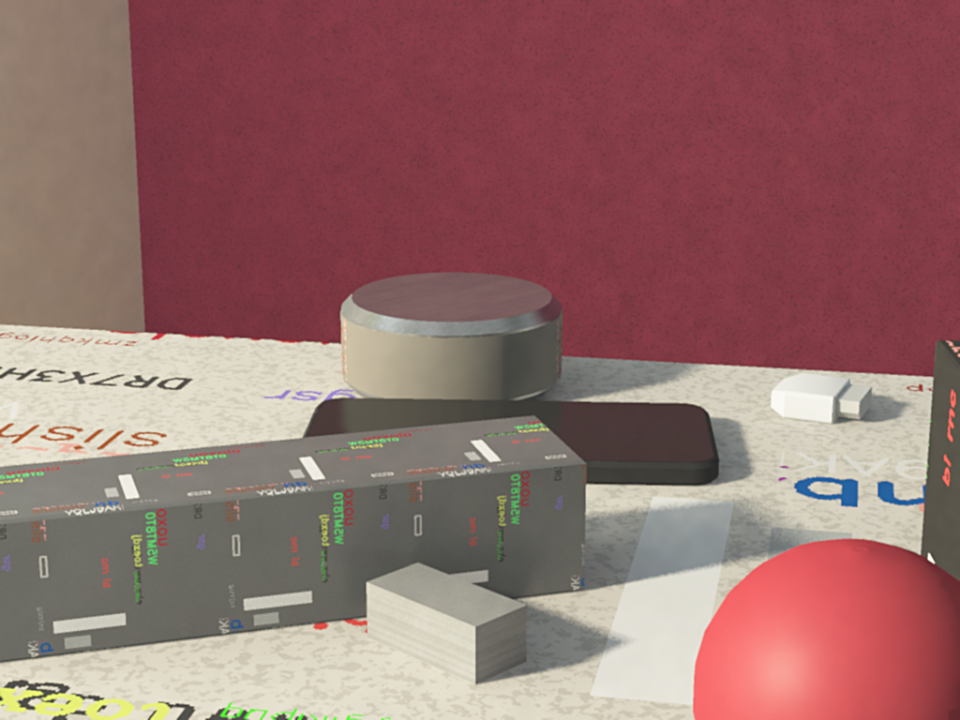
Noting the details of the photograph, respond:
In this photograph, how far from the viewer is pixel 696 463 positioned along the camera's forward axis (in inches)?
24.19

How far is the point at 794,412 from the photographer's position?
0.683m

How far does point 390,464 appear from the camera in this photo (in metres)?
0.519

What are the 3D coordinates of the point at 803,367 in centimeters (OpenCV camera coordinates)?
(53.9, 1.3, 311.5)

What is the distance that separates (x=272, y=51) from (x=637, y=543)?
9.928 feet

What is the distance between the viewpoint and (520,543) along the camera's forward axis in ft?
1.716

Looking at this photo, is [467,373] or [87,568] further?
[467,373]

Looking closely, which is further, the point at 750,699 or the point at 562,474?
the point at 562,474

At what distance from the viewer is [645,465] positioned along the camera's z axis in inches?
24.19

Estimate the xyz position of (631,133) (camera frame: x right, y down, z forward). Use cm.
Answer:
(25.6, -38.4, 316.8)

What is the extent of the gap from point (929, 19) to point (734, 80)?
13.23 inches

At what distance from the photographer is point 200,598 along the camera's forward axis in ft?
1.637

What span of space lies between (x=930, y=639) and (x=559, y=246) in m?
2.934

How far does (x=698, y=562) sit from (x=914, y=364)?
2544mm

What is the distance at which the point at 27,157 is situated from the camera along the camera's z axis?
3.456 m

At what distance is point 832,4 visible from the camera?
2.939m

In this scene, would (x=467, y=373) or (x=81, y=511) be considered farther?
(x=467, y=373)
